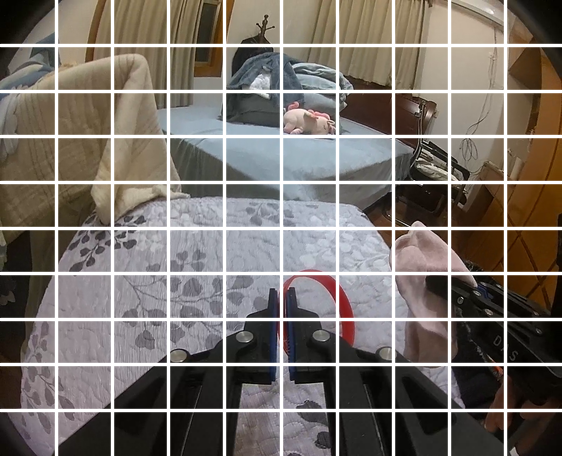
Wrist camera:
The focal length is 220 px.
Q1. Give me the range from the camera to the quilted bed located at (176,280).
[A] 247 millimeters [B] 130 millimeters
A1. A

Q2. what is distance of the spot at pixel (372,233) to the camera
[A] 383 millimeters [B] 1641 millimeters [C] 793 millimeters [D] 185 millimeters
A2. A

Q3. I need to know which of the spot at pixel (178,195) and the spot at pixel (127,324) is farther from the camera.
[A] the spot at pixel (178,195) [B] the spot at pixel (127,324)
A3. A

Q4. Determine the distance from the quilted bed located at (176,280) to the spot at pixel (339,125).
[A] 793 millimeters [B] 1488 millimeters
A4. B

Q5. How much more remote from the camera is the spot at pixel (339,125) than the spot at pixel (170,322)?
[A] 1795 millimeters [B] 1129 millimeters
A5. B

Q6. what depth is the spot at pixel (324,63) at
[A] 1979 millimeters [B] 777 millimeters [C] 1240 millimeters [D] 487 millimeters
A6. A

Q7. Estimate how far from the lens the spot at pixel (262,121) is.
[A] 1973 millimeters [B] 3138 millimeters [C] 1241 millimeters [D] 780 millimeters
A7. C

